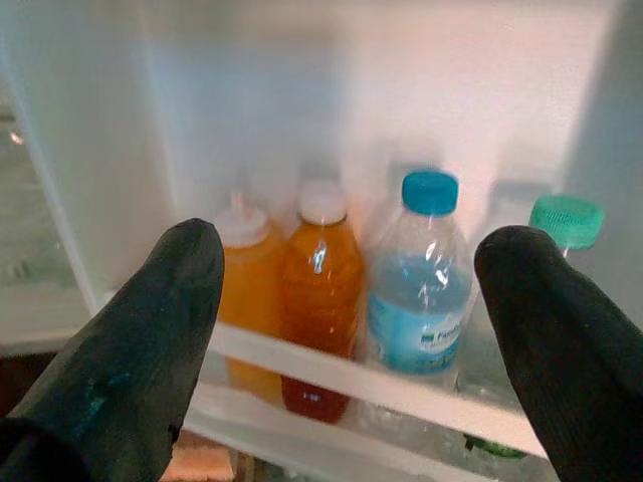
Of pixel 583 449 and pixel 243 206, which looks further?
pixel 243 206

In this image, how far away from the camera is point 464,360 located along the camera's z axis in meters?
0.235

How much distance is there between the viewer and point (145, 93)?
0.275 m

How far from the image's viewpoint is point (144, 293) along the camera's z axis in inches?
2.72

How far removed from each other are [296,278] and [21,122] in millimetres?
176

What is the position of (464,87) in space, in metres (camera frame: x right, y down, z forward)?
(0.075, -0.077, 0.211)

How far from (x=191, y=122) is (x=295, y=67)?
8.7cm

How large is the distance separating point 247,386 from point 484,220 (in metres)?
0.191

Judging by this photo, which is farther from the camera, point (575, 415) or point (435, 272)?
point (435, 272)

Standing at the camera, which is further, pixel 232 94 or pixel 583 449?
pixel 232 94

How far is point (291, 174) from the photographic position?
0.887ft

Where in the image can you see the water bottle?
(420, 300)

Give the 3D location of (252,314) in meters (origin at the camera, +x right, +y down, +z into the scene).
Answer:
(-0.047, 0.056, 0.281)

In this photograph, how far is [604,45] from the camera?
0.183 metres

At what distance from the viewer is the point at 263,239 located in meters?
0.265

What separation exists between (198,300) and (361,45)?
18.8 cm

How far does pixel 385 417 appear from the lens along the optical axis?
245mm

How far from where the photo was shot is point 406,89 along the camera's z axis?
0.728ft
